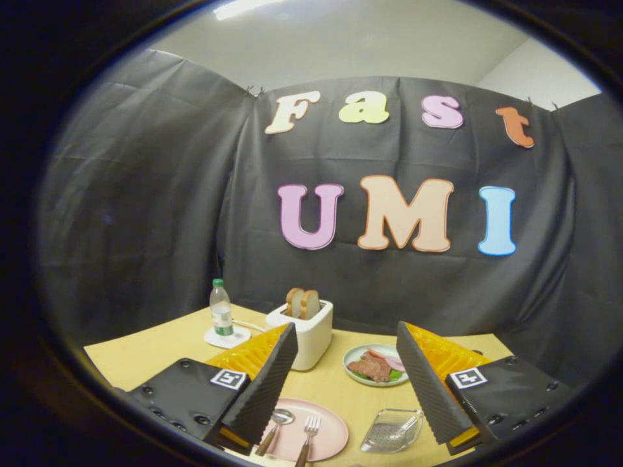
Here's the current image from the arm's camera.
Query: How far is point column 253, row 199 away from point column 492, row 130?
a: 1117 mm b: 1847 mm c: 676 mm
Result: a
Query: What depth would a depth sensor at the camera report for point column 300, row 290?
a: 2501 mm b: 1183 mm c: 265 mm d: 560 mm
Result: d
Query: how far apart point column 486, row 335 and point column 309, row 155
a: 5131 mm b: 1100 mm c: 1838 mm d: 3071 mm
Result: b
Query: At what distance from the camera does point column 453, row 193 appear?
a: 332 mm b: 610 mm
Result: b
